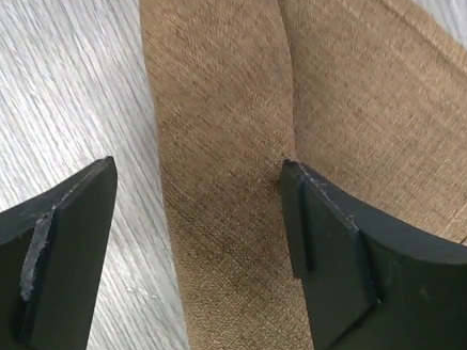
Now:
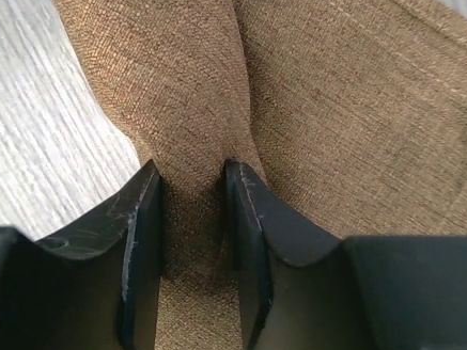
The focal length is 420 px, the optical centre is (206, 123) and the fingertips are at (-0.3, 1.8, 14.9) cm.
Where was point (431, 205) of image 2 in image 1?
[440, 211]
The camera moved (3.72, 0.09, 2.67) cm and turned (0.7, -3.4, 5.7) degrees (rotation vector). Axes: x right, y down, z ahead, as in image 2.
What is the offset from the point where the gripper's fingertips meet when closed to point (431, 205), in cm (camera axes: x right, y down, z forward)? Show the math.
Match in image 1: (440, 211)
Lens distortion: small
With the camera's turn undone = (440, 211) rotated by (-0.7, 3.4, -5.7) degrees = (483, 194)
Disparity in x = 483 − 431 = 52 px
Pixels from centre = 483 − 206 = 277 px
Depth = (focal length × move right − pixels from centre × move ahead) ÷ disparity = (420 × 3.72 − 277 × 2.67) ÷ 52 = (1562.4 − 739.59) ÷ 52 = 822.81 ÷ 52 = 15.8 cm
Right of the camera = (x − centre x) × depth ÷ focal length = (431 − 206) × 15.8 ÷ 420 = 8.5 cm
Down from the camera = (y − centre y) × depth ÷ focal length = (205 − 123) × 15.8 ÷ 420 = 3.1 cm
From the fingertips = (right, down, depth) − fingertips = (8.5, 3.1, 15.8) − (-0.3, 1.8, 14.9) = (8.8, 1.3, 0.9) cm
Between the fingers? no
